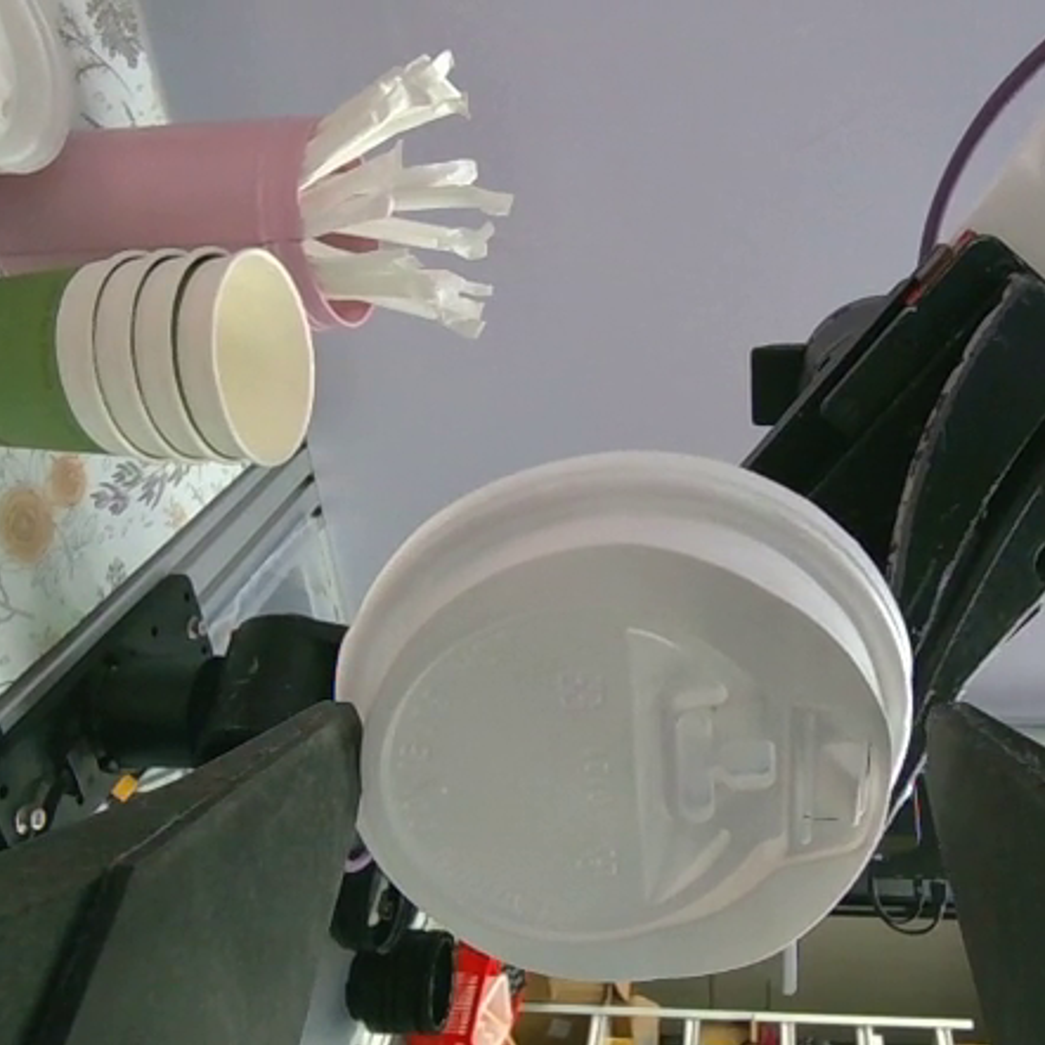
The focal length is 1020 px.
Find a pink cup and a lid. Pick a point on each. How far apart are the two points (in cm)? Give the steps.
Pink cup: at (152, 187), depth ≈ 47.5 cm
Lid: at (625, 660), depth ≈ 14.2 cm
Offset in the image plane ≈ 30.6 cm
Depth offset = 47.5 - 14.2 = 33.3 cm
Distance = sqrt(offset in the image plane^2 + depth offset^2) = sqrt(30.6^2 + 33.3^2) = 45.2 cm
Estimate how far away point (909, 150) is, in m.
0.689
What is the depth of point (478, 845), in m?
0.152
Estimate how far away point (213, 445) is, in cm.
41.2
